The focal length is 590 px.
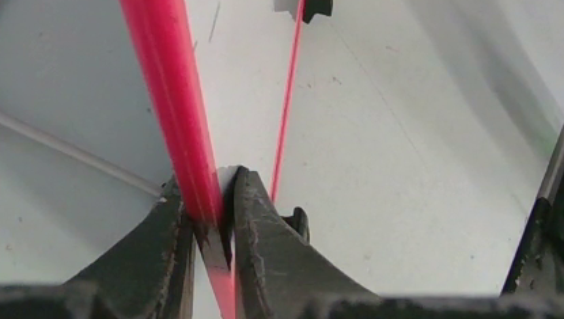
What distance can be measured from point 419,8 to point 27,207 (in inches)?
13.55

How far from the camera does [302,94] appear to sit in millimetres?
337

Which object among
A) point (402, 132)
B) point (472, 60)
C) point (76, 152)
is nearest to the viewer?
point (76, 152)

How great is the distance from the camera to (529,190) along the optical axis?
49.0 centimetres

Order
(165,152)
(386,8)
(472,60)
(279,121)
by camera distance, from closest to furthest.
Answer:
1. (165,152)
2. (279,121)
3. (386,8)
4. (472,60)

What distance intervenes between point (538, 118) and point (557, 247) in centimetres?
12.8

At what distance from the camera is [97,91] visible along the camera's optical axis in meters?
0.25

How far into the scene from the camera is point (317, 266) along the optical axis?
0.09 metres

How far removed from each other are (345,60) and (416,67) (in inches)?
3.06

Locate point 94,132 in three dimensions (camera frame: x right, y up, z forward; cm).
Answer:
(-8.0, 1.1, 24.2)

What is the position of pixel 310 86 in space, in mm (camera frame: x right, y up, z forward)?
(16, 43, 344)

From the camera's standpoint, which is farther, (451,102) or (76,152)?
(451,102)

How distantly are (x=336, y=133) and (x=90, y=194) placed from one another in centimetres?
16.1

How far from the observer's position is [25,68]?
8.98 inches

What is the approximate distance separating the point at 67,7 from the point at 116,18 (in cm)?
2.4

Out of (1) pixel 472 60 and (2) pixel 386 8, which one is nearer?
(2) pixel 386 8

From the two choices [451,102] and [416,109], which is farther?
[451,102]

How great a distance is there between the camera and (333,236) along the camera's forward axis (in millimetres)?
321

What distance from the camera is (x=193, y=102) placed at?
84mm

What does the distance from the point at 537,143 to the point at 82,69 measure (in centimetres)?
41.6

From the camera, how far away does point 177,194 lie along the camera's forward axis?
12.0cm

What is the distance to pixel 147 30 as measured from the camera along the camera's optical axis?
69mm

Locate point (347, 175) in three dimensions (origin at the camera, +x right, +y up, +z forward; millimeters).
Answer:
(36, -9, 344)
